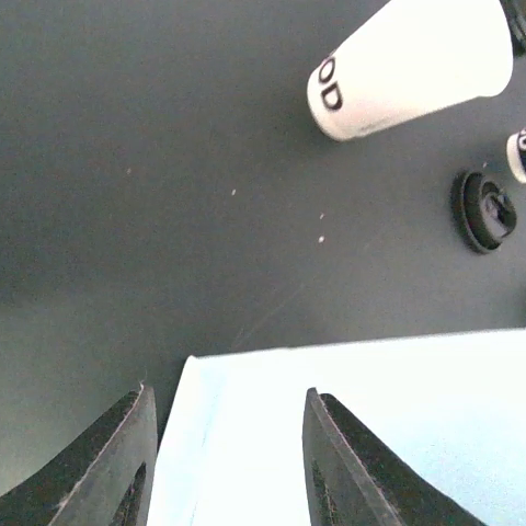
Using a camera frame where z increases straight out from the lens, is the z value of the black lid seen at [486, 214] larger than that of the cup seen at [422, 57]? Answer in JSON.
Answer: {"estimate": "yes"}
If two balls were rolled at equal speed straight from the camera, one to the cup seen at [422, 57] and one to the black lid seen at [486, 214], which object would be hit first, the black lid seen at [486, 214] or the cup seen at [422, 57]? Answer in JSON.
Answer: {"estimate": "the cup"}
